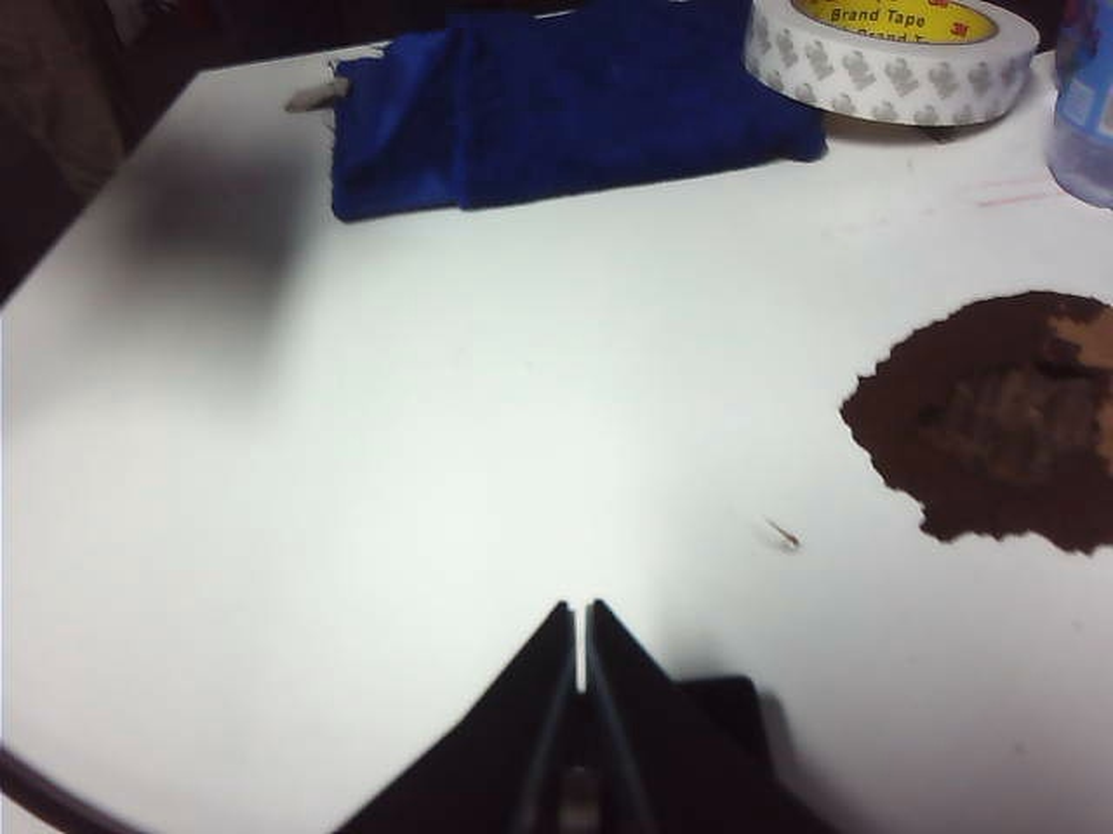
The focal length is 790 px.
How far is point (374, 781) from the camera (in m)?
0.160
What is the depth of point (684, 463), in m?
0.212
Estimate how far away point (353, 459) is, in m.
0.227
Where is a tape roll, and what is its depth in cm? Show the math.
Location: (887, 61)
Endpoints: (745, 64), (1030, 64)
Span in pixels = 1030 - 745 = 285 px
Actual span ≈ 11.0 cm
Distance from the camera = focal length * actual span / span in pixels = 790 * 11.0 / 285 = 30.5 cm
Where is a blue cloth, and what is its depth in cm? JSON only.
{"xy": [557, 96], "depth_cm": 35.0}
